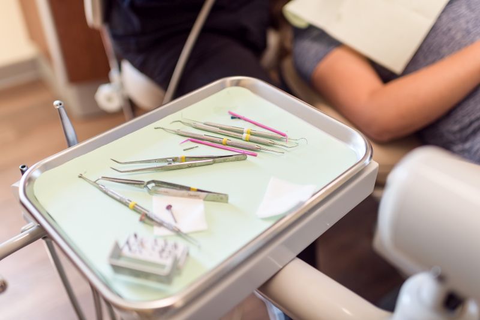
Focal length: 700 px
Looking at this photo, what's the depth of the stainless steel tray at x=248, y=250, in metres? 0.646 metres.
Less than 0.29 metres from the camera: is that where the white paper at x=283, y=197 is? Nope.
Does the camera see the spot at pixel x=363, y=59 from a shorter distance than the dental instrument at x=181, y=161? Nope.
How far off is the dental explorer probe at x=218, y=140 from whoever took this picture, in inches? 30.7 inches.
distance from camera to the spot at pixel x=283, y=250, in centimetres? 68.1 centimetres.
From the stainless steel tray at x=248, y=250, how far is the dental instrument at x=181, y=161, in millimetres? 149 millimetres.
